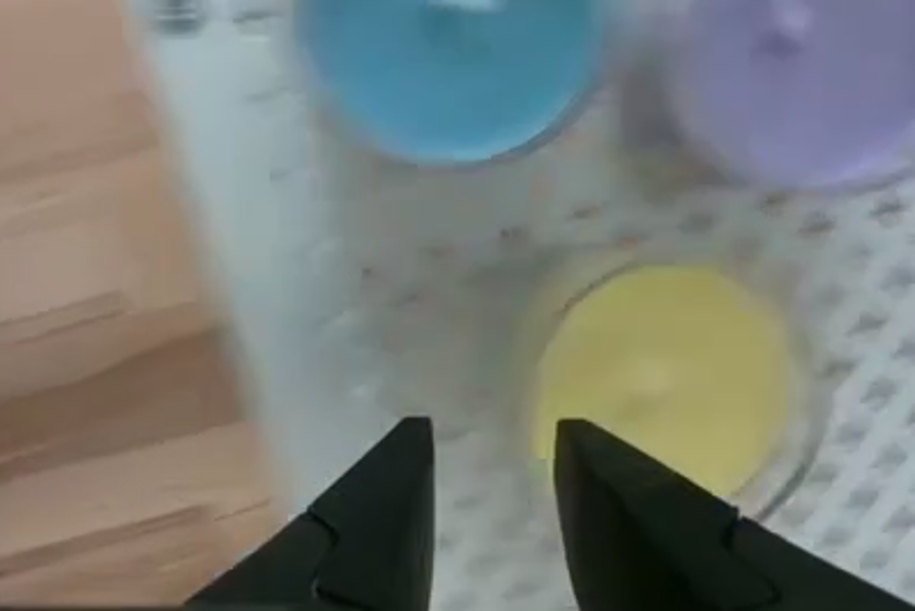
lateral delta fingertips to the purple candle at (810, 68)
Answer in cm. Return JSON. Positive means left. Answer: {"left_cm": -5.3}
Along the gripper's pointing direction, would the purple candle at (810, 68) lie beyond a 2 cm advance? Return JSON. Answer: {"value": true}
